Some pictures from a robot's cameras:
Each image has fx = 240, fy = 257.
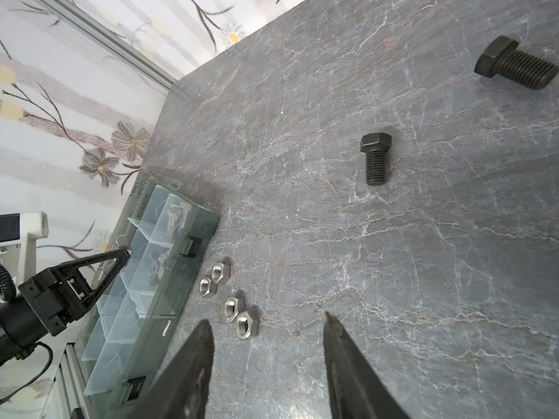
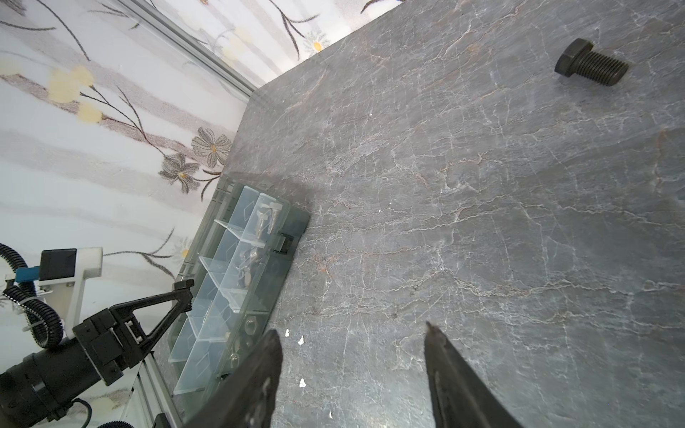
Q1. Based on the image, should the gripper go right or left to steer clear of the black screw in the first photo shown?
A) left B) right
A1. A

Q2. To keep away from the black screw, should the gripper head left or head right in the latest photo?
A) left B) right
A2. A

